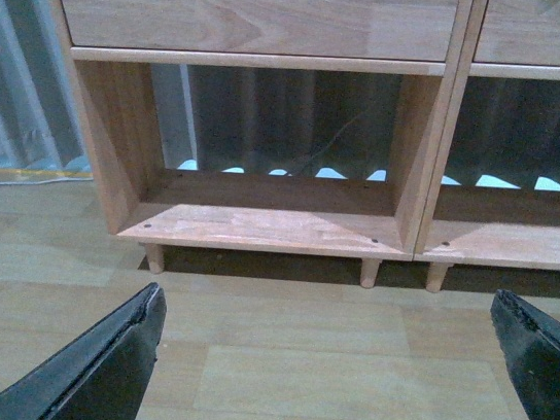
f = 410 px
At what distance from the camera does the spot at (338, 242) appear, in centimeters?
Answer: 81.0 cm
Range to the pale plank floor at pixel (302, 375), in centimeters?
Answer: 68.1 cm
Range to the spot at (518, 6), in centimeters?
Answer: 52.1 cm
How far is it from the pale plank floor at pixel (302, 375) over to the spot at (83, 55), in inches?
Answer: 23.7 in
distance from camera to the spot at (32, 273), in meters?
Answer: 0.869 m
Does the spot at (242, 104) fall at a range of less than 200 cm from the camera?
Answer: yes
